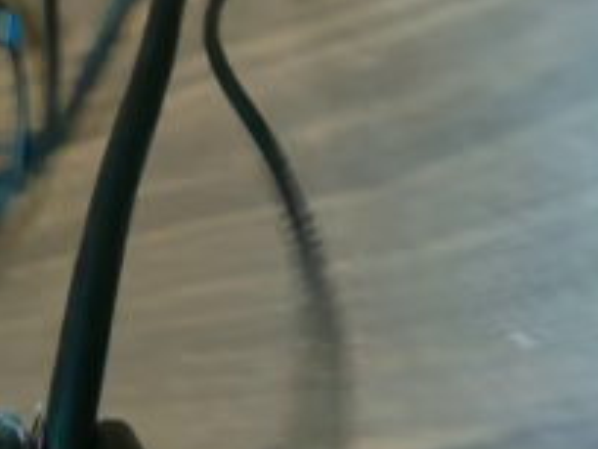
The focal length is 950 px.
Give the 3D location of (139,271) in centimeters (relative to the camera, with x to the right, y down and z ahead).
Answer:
(-5.8, 1.7, 34.6)

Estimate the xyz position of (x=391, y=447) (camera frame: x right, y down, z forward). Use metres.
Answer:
(0.025, 0.064, 0.297)

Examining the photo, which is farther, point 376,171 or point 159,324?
point 159,324

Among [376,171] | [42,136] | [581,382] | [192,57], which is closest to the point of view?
[581,382]

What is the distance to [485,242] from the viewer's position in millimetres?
279

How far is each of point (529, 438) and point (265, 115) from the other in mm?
120

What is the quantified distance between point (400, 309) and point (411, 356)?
1.3cm

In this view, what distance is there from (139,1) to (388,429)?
0.550ft

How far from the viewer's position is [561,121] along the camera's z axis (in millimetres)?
266

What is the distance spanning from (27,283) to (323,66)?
157mm

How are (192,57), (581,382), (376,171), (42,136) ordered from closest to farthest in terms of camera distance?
(581,382)
(376,171)
(192,57)
(42,136)

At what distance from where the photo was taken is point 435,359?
0.288 m

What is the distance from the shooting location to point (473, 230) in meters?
0.280

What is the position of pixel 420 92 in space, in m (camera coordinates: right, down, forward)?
(0.034, -0.038, 0.286)

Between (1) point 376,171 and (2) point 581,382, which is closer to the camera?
(2) point 581,382

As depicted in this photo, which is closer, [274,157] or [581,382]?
[581,382]

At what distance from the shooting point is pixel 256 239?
31.8 cm

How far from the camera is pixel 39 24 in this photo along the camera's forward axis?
1.210 feet

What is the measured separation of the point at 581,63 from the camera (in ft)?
0.862

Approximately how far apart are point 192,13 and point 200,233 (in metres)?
0.076

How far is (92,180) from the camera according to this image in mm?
357

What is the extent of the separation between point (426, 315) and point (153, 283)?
10.2cm

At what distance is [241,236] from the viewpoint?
322mm
